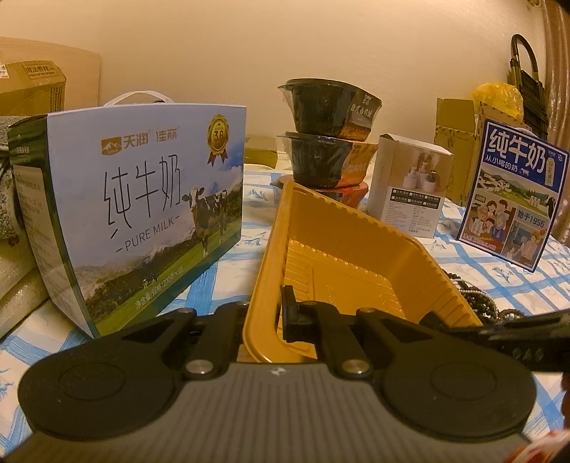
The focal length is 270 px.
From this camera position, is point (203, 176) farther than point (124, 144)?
Yes

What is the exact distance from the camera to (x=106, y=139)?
148 millimetres

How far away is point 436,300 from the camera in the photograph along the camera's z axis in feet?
0.78

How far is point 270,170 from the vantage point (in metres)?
0.81

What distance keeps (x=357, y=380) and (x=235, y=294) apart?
250 mm

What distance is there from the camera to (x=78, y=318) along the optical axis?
17.2 cm

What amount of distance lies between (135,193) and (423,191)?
47.8 centimetres

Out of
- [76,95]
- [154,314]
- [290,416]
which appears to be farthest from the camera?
[76,95]

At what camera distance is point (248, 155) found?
2.907 feet

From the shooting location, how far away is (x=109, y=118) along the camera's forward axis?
0.478 feet

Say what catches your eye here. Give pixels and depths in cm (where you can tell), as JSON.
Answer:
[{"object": "tray", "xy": [341, 263], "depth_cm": 33.0}, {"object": "milk box", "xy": [142, 210], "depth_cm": 20.1}, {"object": "stacked bowls", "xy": [328, 135], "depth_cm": 39.5}, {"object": "dark bar", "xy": [513, 327]}, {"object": "blue carton", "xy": [513, 196]}]

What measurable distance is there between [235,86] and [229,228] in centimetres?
95.8

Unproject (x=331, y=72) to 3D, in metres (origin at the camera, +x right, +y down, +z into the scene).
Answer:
(0.247, -0.708, 1.065)

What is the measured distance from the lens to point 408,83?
108.2 cm

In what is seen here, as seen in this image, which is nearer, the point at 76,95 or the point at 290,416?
the point at 290,416

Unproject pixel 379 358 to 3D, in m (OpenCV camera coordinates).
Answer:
(0.031, 0.041, 0.070)

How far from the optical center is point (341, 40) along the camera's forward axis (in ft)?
3.25

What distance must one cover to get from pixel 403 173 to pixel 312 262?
282 millimetres
